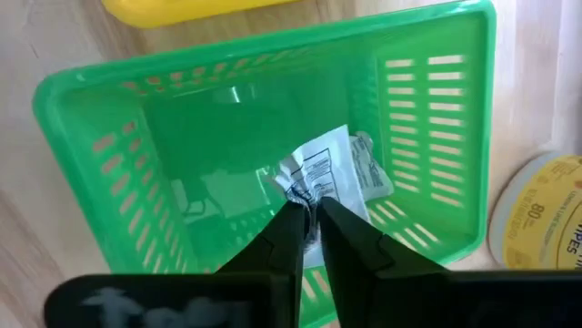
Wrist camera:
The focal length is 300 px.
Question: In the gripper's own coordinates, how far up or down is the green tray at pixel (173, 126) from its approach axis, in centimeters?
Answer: 2.4 cm up

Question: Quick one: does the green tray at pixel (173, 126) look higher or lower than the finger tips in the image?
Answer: higher

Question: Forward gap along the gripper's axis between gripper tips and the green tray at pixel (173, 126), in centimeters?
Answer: 3.7 cm

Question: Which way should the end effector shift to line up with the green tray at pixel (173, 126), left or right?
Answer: left

